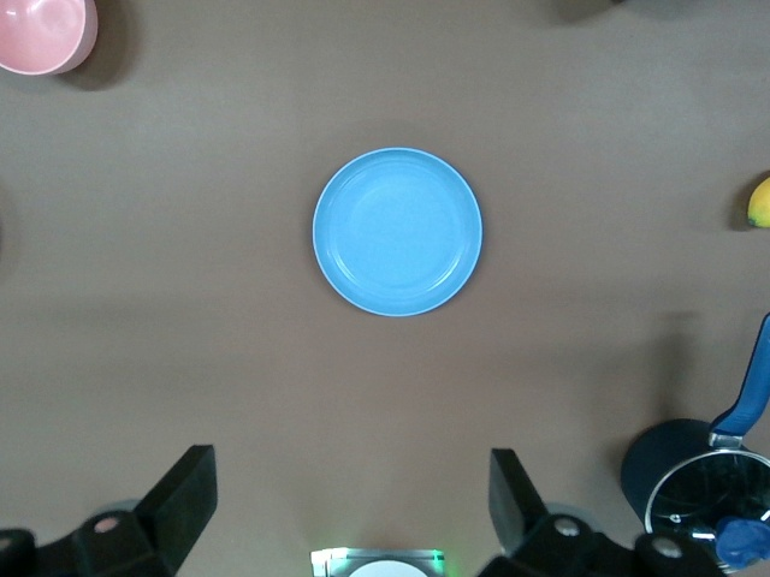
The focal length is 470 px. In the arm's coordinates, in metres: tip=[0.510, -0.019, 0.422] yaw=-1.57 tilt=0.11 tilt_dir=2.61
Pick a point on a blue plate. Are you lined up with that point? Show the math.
Blue plate: pixel (397, 232)
Where the gripper would land: (393, 268)
Gap right in the picture ≈ 0.005 m
Gap up in the picture ≈ 0.045 m
Picture right, in the arm's axes = (cos(yaw), sin(yaw)) = (cos(-1.57), sin(-1.57)) = (0.001, -1.000)
Picture up, in the arm's axes = (-sin(yaw), cos(yaw)) = (1.000, 0.001)
Move = gap right · picture right + gap up · picture up = 0.005 · (0.001, -1.000) + 0.045 · (1.000, 0.001) = (0.045, -0.005) m
New position = tip + move = (0.510, -0.019) + (0.045, -0.005) = (0.555, -0.024) m
Distance to move = √(0.045² + (-0.005)²) = 0.045 m
Lined up (within 0.02 m)? 0.045 ≥ 0.02, so no
